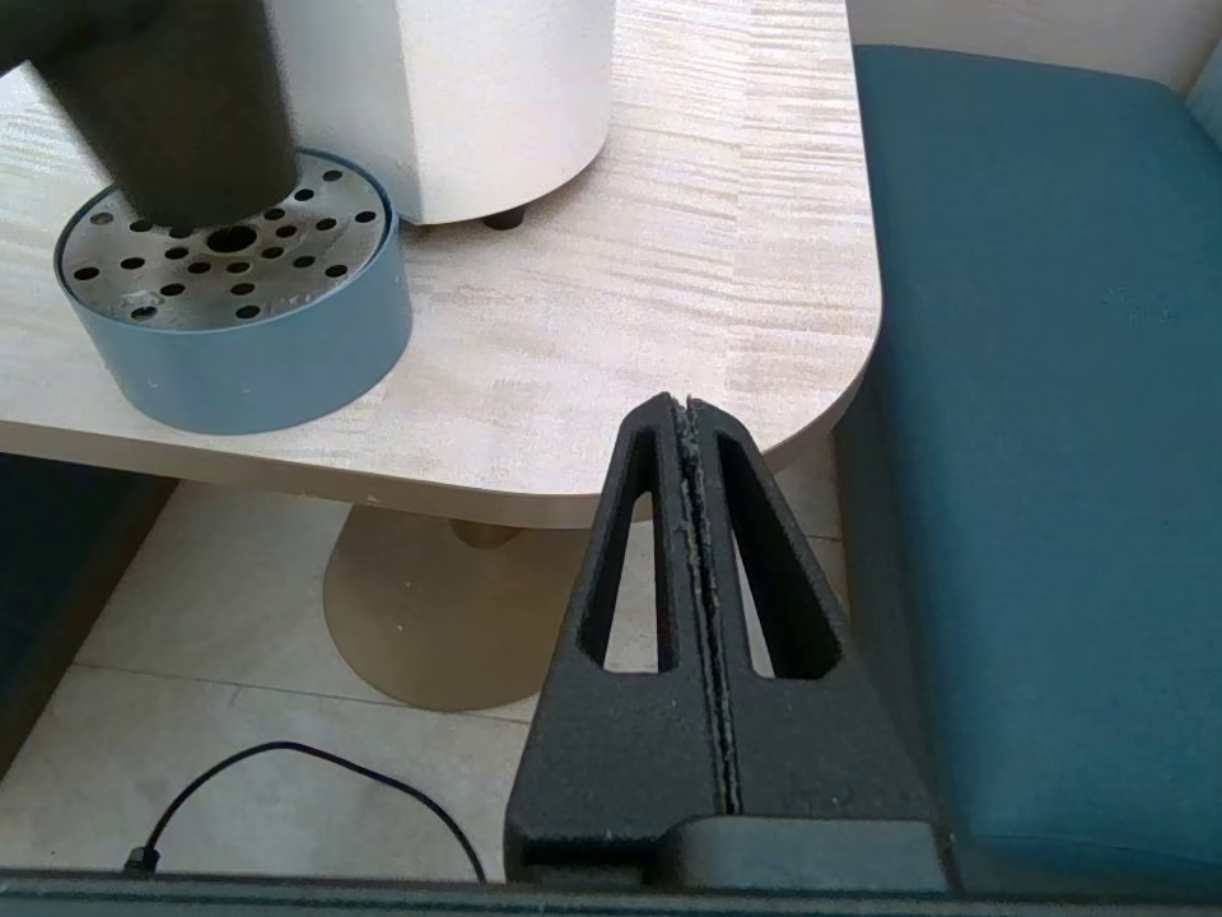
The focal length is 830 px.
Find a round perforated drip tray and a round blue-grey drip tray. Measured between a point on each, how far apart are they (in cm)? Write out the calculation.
Round perforated drip tray: pixel (168, 278), depth ≈ 28.9 cm
Round blue-grey drip tray: pixel (247, 316), depth ≈ 28.3 cm
Offset in the image plane ≈ 3.4 cm
Depth offset = 28.9 - 28.3 = 0.6 cm
Straight-line distance = √(offset in the image plane² + depth offset²) = √(3.4² + 0.6²) = 3.5 cm
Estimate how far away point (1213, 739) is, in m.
0.559
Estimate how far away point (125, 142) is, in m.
0.248
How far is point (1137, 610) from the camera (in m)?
0.616
